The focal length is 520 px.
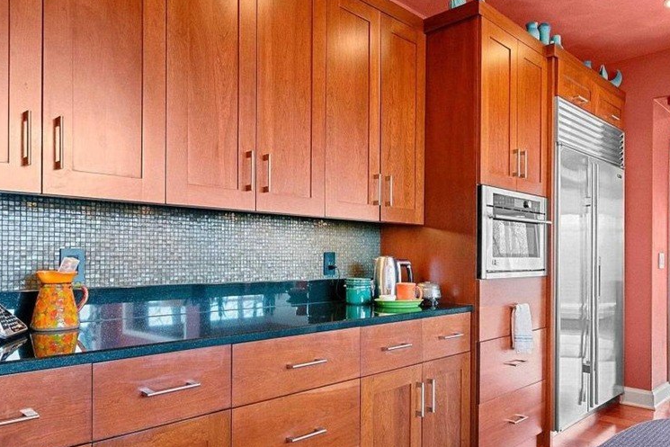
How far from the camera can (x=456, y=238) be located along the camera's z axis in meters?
2.61

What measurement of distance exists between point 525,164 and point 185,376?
2.16m

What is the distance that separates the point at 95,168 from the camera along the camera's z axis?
1740mm

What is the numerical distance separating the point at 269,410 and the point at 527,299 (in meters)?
1.75

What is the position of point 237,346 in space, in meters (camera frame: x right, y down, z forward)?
(-0.30, 0.39, 1.65)

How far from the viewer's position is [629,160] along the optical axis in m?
3.81

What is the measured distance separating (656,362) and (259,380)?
3.40 m

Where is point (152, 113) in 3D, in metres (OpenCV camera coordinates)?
(-0.60, -0.36, 1.85)

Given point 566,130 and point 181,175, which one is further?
point 566,130

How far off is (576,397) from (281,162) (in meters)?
2.44

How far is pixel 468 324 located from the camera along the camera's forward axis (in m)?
2.51

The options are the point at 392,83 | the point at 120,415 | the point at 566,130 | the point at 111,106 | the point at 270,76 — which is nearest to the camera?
the point at 120,415

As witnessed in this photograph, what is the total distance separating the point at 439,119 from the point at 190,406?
6.24ft

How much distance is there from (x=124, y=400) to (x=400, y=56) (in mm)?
2038

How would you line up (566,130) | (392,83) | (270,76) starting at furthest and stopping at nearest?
(566,130) > (392,83) > (270,76)

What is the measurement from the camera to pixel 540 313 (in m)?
2.96

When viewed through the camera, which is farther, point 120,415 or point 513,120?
point 513,120

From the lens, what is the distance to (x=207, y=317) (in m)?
2.26

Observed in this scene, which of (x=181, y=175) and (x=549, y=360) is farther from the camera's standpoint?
(x=549, y=360)

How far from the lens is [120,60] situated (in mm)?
1794

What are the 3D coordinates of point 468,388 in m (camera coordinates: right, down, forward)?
(0.67, 0.83, 2.49)

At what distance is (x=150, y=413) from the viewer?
1.47m

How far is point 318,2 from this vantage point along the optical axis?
232cm
